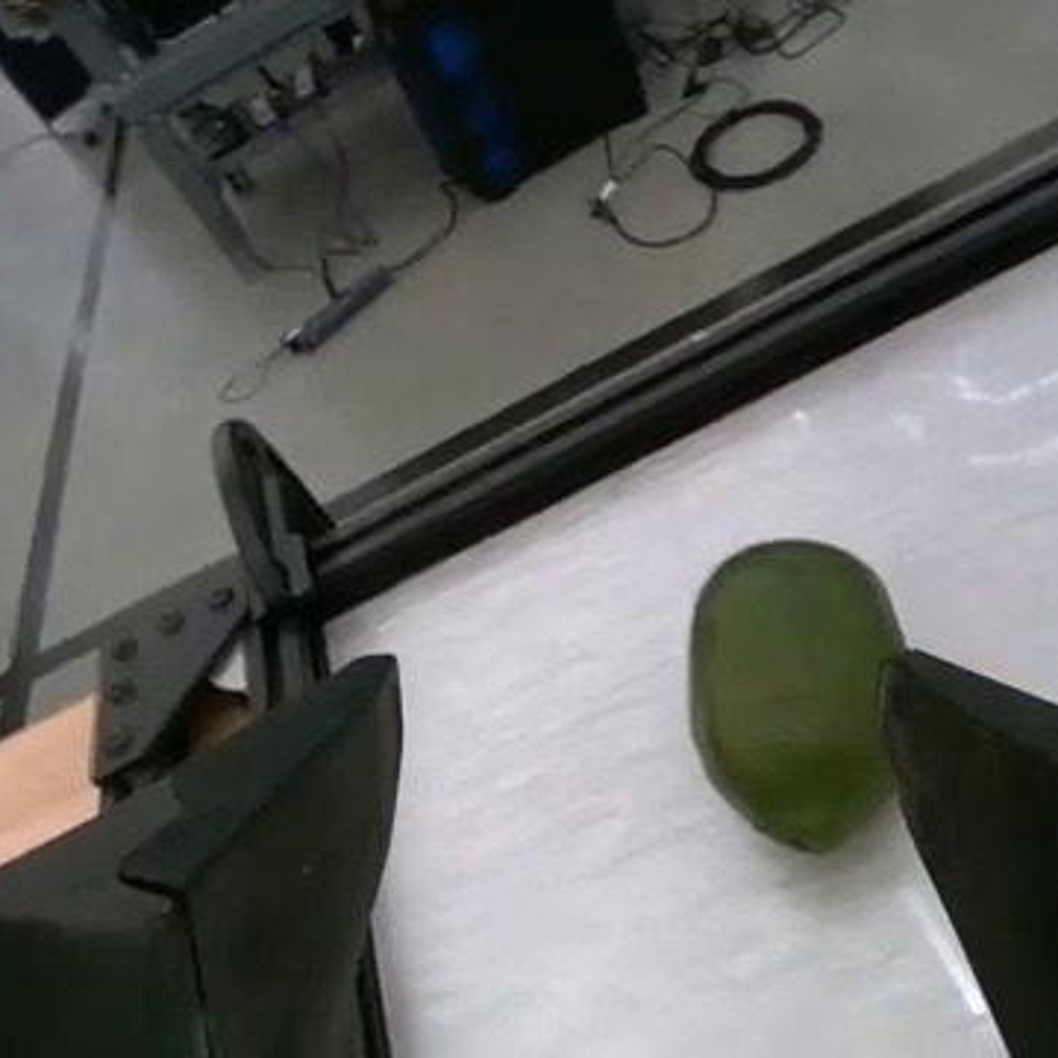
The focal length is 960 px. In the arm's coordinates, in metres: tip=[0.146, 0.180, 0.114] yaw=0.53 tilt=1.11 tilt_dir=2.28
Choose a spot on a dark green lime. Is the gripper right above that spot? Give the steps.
Dark green lime: pixel (800, 692)
Spot straight below the gripper: (797, 1015)
Gap right in the image ≈ 0.015 m
Gap up in the image ≈ 0.050 m
Image right, in the arm's axes = (cos(yaw), sin(yaw)) = (cos(0.53), sin(0.53)) = (0.863, 0.506)
Image up, in the arm's axes = (-sin(yaw), cos(yaw)) = (-0.506, 0.863)
Move = gap right * image right + gap up * image up = 0.015 * (0.863, 0.506) + 0.050 * (-0.506, 0.863) = (-0.012, 0.051) m
New position = tip + move = (0.146, 0.180) + (-0.012, 0.051) = (0.134, 0.231) m
Distance to move = sqrt((-0.012)^2 + 0.051^2) = 0.052 m
Lined up (within 0.02 m)? 0.052 >= 0.02, so no
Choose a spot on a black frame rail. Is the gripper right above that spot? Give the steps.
Black frame rail: pixel (774, 327)
Spot straight below the gripper: (797, 1015)
Gap right in the image ≈ 0.030 m (measured in the arm's xy plane; from this camera angle, the point appears left of the landing spot)
Gap up in the image ≈ 0.203 m
Image right, in the arm's axes = (cos(yaw), sin(yaw)) = (cos(0.53), sin(0.53)) = (0.863, 0.506)
Image up, in the arm's axes = (-sin(yaw), cos(yaw)) = (-0.506, 0.863)
Move = gap right * image right + gap up * image up = 0.030 * (0.863, 0.506) + 0.203 * (-0.506, 0.863) = (-0.077, 0.190) m
New position = tip + move = (0.146, 0.180) + (-0.077, 0.190) = (0.069, 0.370) m
Distance to move = sqrt((-0.077)^2 + 0.190^2) = 0.205 m
Lined up (within 0.02 m)? 0.205 >= 0.02, so no
